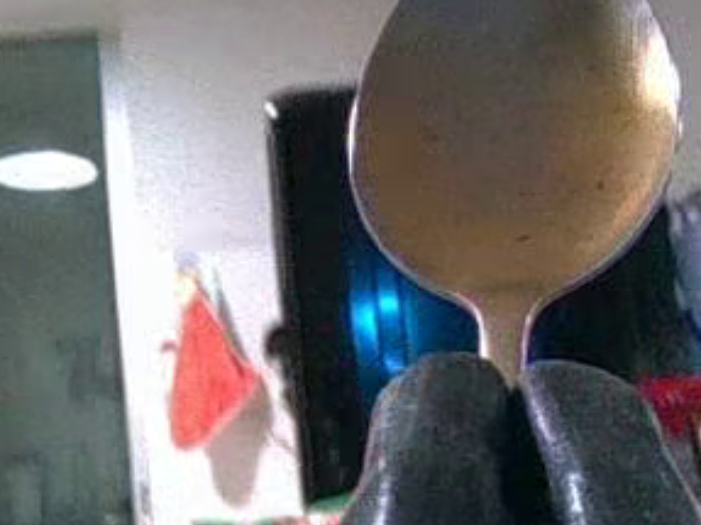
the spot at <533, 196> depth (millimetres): 131
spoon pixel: <514, 137>
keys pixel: Not found.
